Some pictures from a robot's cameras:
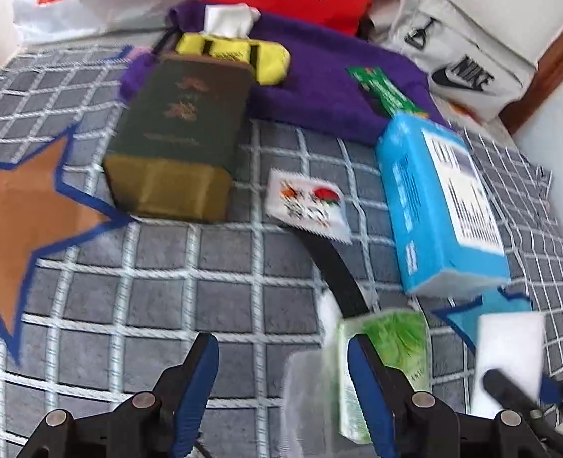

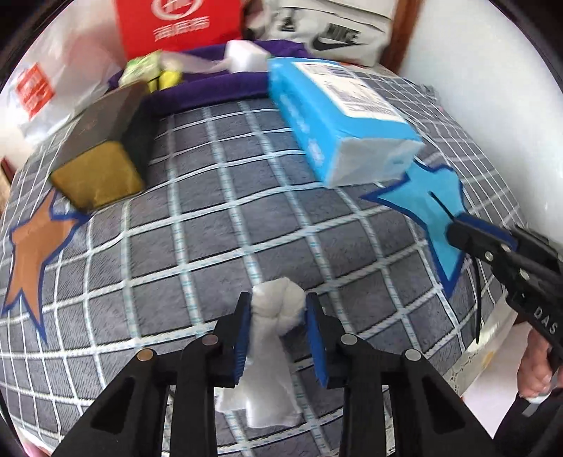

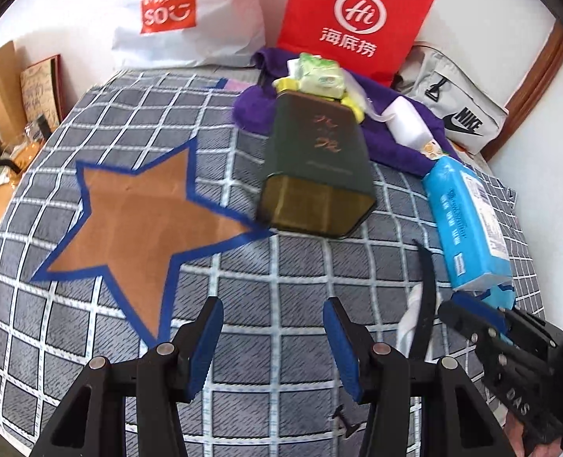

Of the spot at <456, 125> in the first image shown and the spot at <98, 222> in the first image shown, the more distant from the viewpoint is the spot at <456, 125> in the first image shown.
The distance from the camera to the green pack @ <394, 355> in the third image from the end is 15.4 centimetres.
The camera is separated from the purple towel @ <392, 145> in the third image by 24.8 centimetres.
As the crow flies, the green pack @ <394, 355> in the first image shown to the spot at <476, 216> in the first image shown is 13.7 centimetres.
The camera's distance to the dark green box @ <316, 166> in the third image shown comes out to 15.0 centimetres.
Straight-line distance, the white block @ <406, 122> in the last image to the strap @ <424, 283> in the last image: 23.0 centimetres.
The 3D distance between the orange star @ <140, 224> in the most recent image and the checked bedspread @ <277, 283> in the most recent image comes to 11.3 centimetres.
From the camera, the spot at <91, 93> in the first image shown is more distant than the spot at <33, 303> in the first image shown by 9.9 centimetres.
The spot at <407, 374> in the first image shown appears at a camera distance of 15.2 centimetres.
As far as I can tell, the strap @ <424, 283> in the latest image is 18.3 centimetres from the camera.
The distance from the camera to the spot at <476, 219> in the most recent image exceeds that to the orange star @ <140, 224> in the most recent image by 3.4 centimetres.
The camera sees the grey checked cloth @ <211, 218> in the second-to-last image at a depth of 14.6 centimetres.
